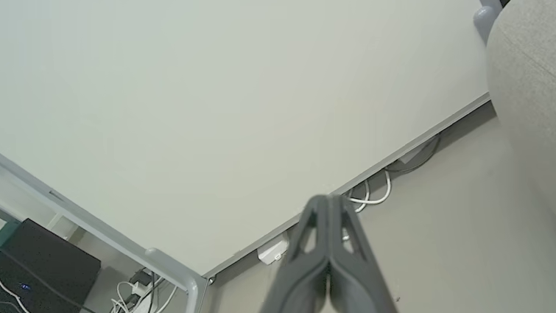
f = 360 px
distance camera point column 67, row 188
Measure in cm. It's about 90.0 cm away.
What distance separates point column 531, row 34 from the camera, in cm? Approximately 31.5 cm.
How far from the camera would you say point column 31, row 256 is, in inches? About 76.9 in.
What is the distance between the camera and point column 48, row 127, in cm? I'd say 81.4 cm.
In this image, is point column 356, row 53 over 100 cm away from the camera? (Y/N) N.
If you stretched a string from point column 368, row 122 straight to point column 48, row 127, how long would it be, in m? Somewhere around 0.665 m.
